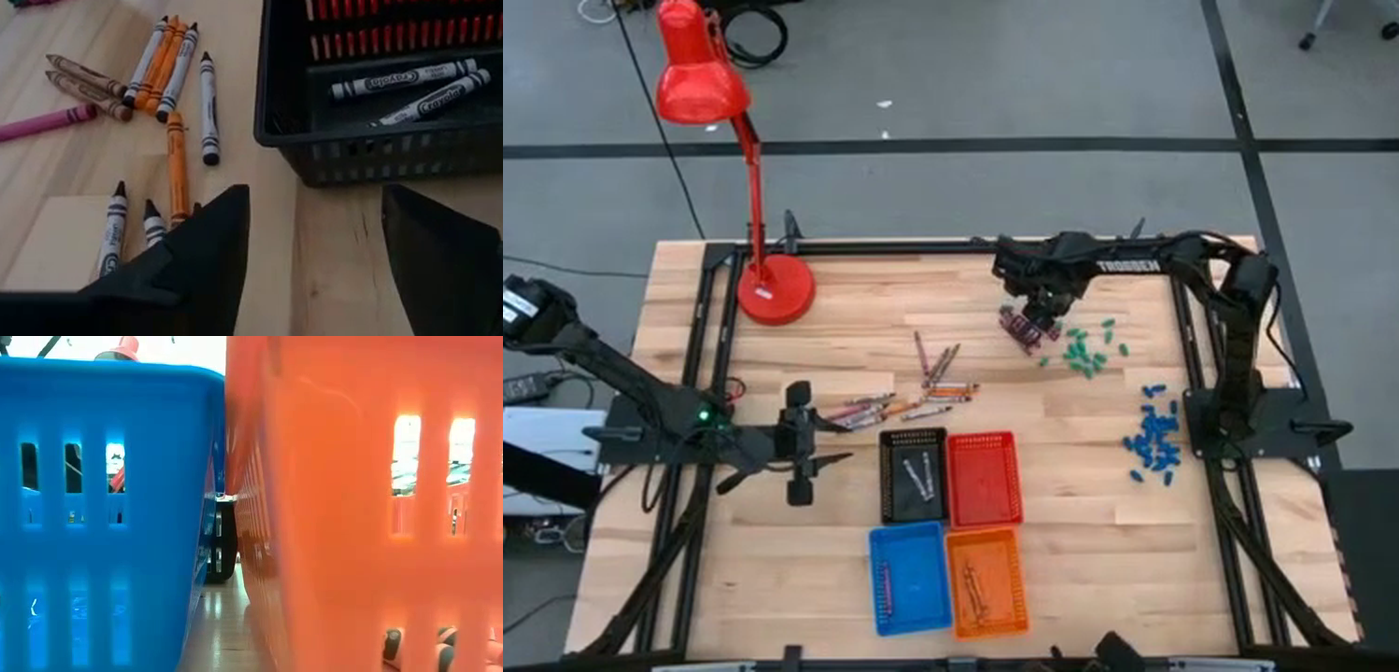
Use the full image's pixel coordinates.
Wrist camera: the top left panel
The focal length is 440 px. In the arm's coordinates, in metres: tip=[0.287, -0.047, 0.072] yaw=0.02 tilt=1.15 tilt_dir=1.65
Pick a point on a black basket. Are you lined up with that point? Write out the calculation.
Black basket: pixel (430, 155)
Spot straight below the gripper: (341, 330)
Gap right in the image ≈ 0.042 m
Gap up in the image ≈ 0.054 m
Image right, in the arm's axes = (cos(yaw), sin(yaw)) = (cos(0.02), sin(0.02)) = (1.000, 0.020)
Image up, in the arm's axes = (-sin(yaw), cos(yaw)) = (-0.020, 1.000)
Move = gap right * image right + gap up * image up = 0.042 * (1.000, 0.020) + 0.054 * (-0.020, 1.000) = (0.041, 0.055) m
New position = tip + move = (0.287, -0.047) + (0.041, 0.055) = (0.328, 0.008) m
Distance to move = sqrt(0.041^2 + 0.055^2) = 0.069 m
Lined up (within 0.02 m)? 0.069 >= 0.02, so no
